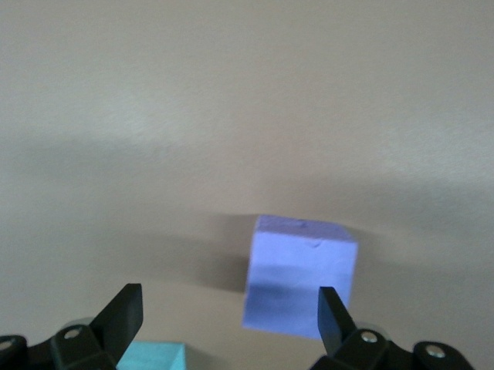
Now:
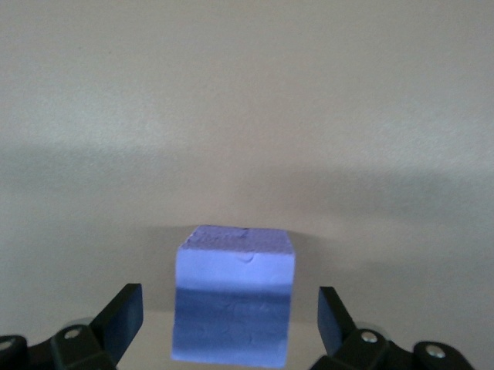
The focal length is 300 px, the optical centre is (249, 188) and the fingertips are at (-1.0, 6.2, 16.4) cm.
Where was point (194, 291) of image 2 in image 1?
[265, 270]
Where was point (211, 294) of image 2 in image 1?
[281, 273]
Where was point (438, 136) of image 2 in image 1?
[487, 146]
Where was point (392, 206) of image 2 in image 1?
[438, 208]
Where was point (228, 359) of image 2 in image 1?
[292, 331]
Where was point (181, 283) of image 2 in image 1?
[255, 261]
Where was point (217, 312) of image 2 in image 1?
[284, 290]
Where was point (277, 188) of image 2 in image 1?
[332, 186]
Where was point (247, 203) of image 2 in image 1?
[304, 198]
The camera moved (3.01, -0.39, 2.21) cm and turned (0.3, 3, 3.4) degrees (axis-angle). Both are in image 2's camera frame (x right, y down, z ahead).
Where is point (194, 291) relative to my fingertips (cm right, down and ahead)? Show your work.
In image 1: (265, 270)
Lens distortion: small
With the camera's turn undone = (265, 270) rotated by (-0.3, -3, -3.4) degrees = (254, 271)
Shift in x = 254 - 194 = 60 px
Pixels from centre = 254 - 249 = 5 px
Depth = (focal length * move right - pixels from centre * move ahead) / shift = (300 * 3.01 - 5 * 2.21) / 60 = (903 - 11.05) / 60 = 891.95 / 60 = 14.9 cm
Right of the camera = (x - centre x) * depth / focal length = (194 - 249) * 14.9 / 300 = -2.7 cm
Down from the camera = (y - centre y) * depth / focal length = (291 - 188) * 14.9 / 300 = 5.1 cm
Offset = (right, down, depth) - fingertips = (-2.7, 5.1, 14.9) - (-1.0, 6.2, 16.4) = (-1.7, -1.1, -1.5) cm
Would closing now pinch that exact spot? maybe
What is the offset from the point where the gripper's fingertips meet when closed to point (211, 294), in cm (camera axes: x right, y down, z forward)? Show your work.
In image 1: (281, 273)
Lens distortion: small
With the camera's turn undone = (281, 273) rotated by (-0.3, -3, -3.4) degrees = (270, 273)
Shift in x = 270 - 211 = 59 px
Pixels from centre = 270 - 249 = 21 px
Depth = (focal length * move right - pixels from centre * move ahead) / shift = (300 * 3.01 - 21 * 2.21) / 59 = (903 - 46.41) / 59 = 856.59 / 59 = 14.5 cm
Right of the camera = (x - centre x) * depth / focal length = (211 - 249) * 14.5 / 300 = -1.8 cm
Down from the camera = (y - centre y) * depth / focal length = (294 - 188) * 14.5 / 300 = 5.1 cm
Offset = (right, down, depth) - fingertips = (-1.8, 5.1, 14.5) - (-1.0, 6.2, 16.4) = (-0.8, -1.1, -1.9) cm
Would closing now pinch that exact spot? maybe
